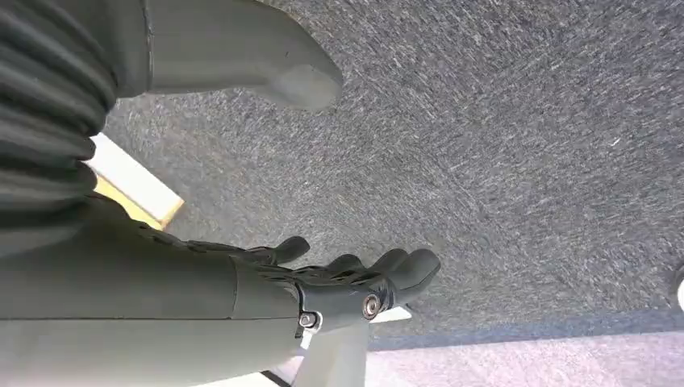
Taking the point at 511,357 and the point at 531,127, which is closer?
the point at 531,127

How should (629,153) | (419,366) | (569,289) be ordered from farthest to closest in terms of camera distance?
(419,366)
(569,289)
(629,153)

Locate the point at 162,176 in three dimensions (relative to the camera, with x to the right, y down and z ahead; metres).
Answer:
(-0.649, -0.071, 1.252)

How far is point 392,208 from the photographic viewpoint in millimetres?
920

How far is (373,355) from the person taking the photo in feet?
5.288

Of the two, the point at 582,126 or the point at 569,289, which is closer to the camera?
the point at 582,126

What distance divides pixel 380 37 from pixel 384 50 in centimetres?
2.4

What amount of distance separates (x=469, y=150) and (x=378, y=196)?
0.272 meters

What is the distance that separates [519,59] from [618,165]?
0.891 feet

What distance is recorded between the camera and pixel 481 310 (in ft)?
3.513

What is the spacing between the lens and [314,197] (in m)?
1.009

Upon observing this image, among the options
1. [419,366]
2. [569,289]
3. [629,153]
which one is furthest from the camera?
[419,366]

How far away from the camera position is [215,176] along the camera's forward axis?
112.6 centimetres

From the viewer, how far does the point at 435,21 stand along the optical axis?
1.898 feet

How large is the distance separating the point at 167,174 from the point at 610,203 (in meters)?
1.277

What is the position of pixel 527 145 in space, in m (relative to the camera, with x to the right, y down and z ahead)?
(0.352, -0.096, 0.662)

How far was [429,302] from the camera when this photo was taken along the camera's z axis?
1145 mm

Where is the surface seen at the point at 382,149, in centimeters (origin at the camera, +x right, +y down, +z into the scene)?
(9.2, -10.6, 80.2)

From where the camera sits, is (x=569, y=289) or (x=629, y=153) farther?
(x=569, y=289)

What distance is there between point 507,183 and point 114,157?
4.282 feet

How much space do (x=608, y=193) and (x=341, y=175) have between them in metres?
0.570

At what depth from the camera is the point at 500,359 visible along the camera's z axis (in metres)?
1.216

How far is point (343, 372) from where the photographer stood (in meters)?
1.049
